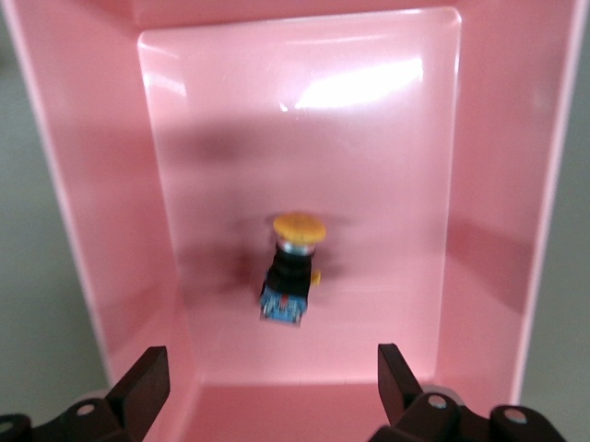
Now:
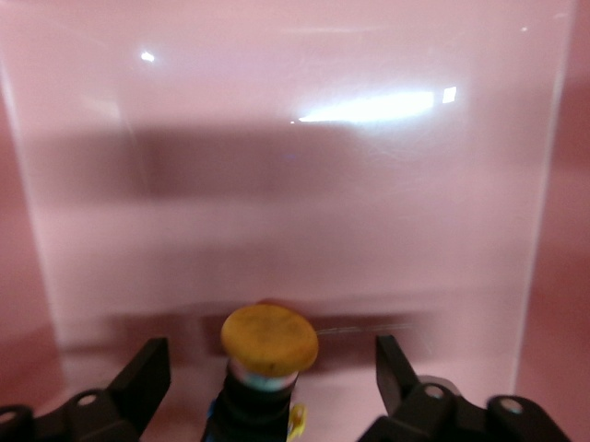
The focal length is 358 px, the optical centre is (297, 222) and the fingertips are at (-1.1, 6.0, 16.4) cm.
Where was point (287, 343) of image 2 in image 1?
[310, 229]
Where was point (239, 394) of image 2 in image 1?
[284, 257]
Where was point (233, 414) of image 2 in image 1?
[281, 271]
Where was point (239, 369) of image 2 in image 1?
[283, 244]
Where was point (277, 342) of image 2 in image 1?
[303, 231]
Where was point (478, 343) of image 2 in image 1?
[419, 245]
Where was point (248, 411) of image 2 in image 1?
[290, 266]
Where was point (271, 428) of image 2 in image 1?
[301, 279]
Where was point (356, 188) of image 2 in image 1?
[344, 145]
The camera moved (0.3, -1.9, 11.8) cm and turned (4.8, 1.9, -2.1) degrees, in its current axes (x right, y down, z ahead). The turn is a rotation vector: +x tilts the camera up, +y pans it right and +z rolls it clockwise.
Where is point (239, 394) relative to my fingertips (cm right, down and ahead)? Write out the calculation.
Match in image 1: (284, 257)
Lens distortion: small
With the camera's turn undone = (284, 257) rotated by (-4.8, -1.9, 2.1) degrees = (270, 287)
Parallax in y = 287 - 394 = -107 px
Pixels from centre = 287 - 222 = 65 px
Depth = (focal length × move down - pixels from centre × move ahead) / parallax = (358 × (-1.9) - 65 × 11.8) / (-107) = (-680.2 - 767) / (-107) = -1447.2 / (-107) = 13.5 cm
Right of the camera = (x - centre x) × depth / focal length = (239 - 297) × 13.5 / 358 = -2.2 cm
Down from the camera = (y - centre y) × depth / focal length = (394 - 222) × 13.5 / 358 = 6.5 cm
Offset = (right, down, depth) - fingertips = (-2.2, 6.5, 13.5) - (-1.1, 6.0, 16.4) = (-1.1, 0.5, -2.9) cm
Would closing now pinch that exact spot? maybe
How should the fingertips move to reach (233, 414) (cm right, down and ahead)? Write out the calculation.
Match in image 1: (281, 271)
Lens distortion: small
With the camera's turn undone = (281, 271) rotated by (-4.8, -1.9, 2.1) degrees = (266, 301)
Parallax in y = 301 - 414 = -113 px
Pixels from centre = 301 - 222 = 79 px
Depth = (focal length × move down - pixels from centre × move ahead) / parallax = (358 × (-1.9) - 79 × 11.8) / (-113) = (-680.2 - 932.2) / (-113) = -1612.4 / (-113) = 14.3 cm
Right of the camera = (x - centre x) × depth / focal length = (233 - 297) × 14.3 / 358 = -2.6 cm
Down from the camera = (y - centre y) × depth / focal length = (414 - 222) × 14.3 / 358 = 7.7 cm
Offset = (right, down, depth) - fingertips = (-2.6, 7.7, 14.3) - (-1.1, 6.0, 16.4) = (-1.5, 1.7, -2.1) cm
Would closing now pinch that exact spot? maybe
